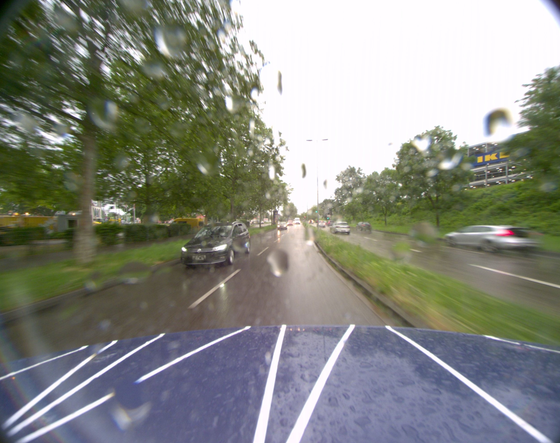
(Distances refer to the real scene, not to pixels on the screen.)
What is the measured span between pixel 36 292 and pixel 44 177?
43.2 feet

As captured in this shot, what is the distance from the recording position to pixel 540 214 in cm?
1800

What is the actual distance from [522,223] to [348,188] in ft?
181

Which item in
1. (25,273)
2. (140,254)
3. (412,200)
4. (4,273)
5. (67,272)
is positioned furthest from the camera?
(412,200)

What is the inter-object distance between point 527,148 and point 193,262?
1779cm

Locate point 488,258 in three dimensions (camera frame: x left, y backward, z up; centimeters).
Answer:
(-974, -924, -175)

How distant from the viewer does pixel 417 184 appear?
2240 cm

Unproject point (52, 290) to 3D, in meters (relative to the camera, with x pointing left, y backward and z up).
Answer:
(5.42, -4.95, -1.64)

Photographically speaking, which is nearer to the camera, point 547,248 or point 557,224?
point 547,248

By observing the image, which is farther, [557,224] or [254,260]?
[557,224]

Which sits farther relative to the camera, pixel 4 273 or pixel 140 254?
pixel 140 254

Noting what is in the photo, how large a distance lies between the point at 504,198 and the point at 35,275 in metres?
39.4

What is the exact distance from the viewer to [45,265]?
8370 mm

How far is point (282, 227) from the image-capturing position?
38.0 m

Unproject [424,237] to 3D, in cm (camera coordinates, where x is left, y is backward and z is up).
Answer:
(-1413, -1949, -157)

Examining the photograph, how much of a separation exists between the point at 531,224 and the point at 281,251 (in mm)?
21966

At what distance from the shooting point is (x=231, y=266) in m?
7.63

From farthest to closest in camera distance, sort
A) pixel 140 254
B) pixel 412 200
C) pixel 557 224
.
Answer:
1. pixel 412 200
2. pixel 557 224
3. pixel 140 254

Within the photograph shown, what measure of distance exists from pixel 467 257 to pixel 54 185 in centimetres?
2299

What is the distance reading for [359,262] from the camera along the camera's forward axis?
5298 millimetres

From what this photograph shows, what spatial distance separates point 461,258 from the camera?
9177mm

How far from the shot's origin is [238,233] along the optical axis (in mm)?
9069

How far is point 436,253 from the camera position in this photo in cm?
1059
